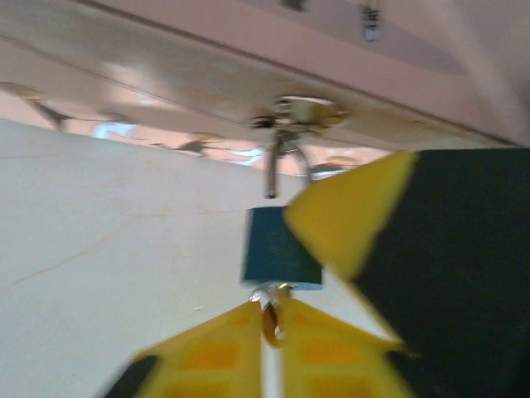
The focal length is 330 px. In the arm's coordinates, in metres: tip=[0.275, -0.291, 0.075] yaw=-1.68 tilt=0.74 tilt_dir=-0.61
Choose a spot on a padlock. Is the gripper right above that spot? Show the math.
Padlock: pixel (280, 257)
Going straight down, the gripper lands at: (217, 298)
Offset right in the image ≈ 0.001 m
Offset up in the image ≈ 0.017 m
Image right, in the arm's axes = (cos(yaw), sin(yaw)) = (cos(-1.68), sin(-1.68)) = (-0.109, -0.994)
Image up, in the arm's axes = (-sin(yaw), cos(yaw)) = (0.994, -0.109)
Move = offset right · image right + offset up · image up = 0.001 · (-0.109, -0.994) + 0.017 · (0.994, -0.109) = (0.017, -0.003) m
New position = tip + move = (0.275, -0.291) + (0.017, -0.003) = (0.292, -0.294) m
Distance to move = √(0.017² + (-0.003)²) = 0.017 m
Lined up (within 0.02 m)? 0.017 < 0.02, so yes
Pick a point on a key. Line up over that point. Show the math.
Key: pixel (270, 315)
Going straight down, the gripper lands at: (217, 298)
Offset right in the image ≈ -0.004 m
Offset up in the image ≈ 0.003 m
Image right, in the arm's axes = (cos(yaw), sin(yaw)) = (cos(-1.68), sin(-1.68)) = (-0.109, -0.994)
Image up, in the arm's axes = (-sin(yaw), cos(yaw)) = (0.994, -0.109)
Move = offset right · image right + offset up · image up = -0.004 · (-0.109, -0.994) + 0.003 · (0.994, -0.109) = (0.003, 0.004) m
New position = tip + move = (0.275, -0.291) + (0.003, 0.004) = (0.278, -0.287) m
Distance to move = √(0.003² + 0.004²) = 0.005 m
Already lined up (within 0.02 m)? 0.005 < 0.02, so yes
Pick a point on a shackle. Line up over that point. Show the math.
Shackle: pixel (271, 170)
Going straight down, the gripper lands at: (217, 298)
Offset right in the image ≈ 0.002 m
Offset up in the image ≈ 0.045 m
Image right, in the arm's axes = (cos(yaw), sin(yaw)) = (cos(-1.68), sin(-1.68)) = (-0.109, -0.994)
Image up, in the arm's axes = (-sin(yaw), cos(yaw)) = (0.994, -0.109)
Move = offset right · image right + offset up · image up = 0.002 · (-0.109, -0.994) + 0.045 · (0.994, -0.109) = (0.045, -0.007) m
New position = tip + move = (0.275, -0.291) + (0.045, -0.007) = (0.320, -0.298) m
Distance to move = √(0.045² + (-0.007)²) = 0.046 m
Already lined up (within 0.02 m)? 0.046 ≥ 0.02, so no
